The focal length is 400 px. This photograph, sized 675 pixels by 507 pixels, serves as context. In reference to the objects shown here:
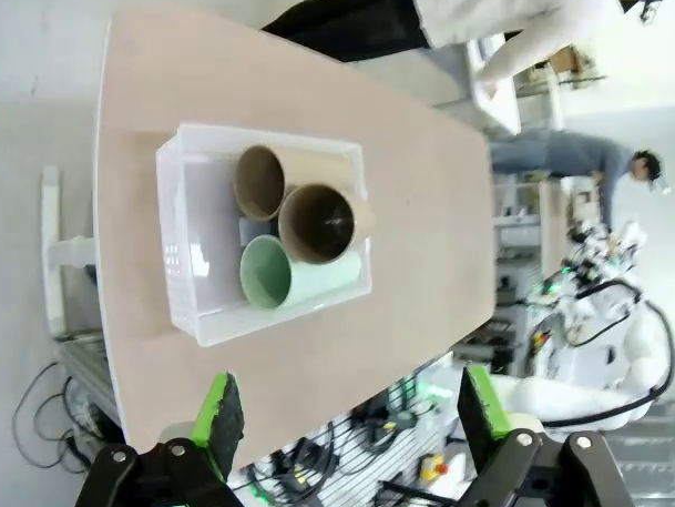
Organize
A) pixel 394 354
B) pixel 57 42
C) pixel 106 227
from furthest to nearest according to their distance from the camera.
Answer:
pixel 57 42
pixel 394 354
pixel 106 227

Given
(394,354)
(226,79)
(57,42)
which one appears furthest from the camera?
(57,42)

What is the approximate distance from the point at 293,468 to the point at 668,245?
4955 millimetres

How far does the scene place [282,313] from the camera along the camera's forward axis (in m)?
0.469

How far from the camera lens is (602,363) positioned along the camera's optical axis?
2.997m

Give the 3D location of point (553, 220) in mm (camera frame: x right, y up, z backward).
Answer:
(1567, 243, -2624)

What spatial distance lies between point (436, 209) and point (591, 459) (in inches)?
33.53

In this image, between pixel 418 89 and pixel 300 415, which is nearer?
pixel 300 415

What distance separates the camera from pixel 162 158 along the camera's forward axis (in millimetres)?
385

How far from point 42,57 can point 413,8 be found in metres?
1.116

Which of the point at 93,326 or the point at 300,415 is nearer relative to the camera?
the point at 300,415

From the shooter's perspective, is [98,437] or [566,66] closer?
[98,437]

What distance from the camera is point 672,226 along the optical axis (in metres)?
3.546

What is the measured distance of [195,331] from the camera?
1.198 ft

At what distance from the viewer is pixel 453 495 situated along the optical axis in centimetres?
118.1

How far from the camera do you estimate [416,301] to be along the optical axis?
82.5 centimetres

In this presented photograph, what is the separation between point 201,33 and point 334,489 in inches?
36.92

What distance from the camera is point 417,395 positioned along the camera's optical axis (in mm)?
1120

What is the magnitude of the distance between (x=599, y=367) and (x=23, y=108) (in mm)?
4183

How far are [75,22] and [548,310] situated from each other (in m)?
3.156

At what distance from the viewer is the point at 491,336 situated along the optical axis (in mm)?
2589

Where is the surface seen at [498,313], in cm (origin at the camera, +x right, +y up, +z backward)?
(111.7, -41.5, -262.3)

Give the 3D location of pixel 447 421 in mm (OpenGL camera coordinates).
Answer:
(348, -531, -1169)
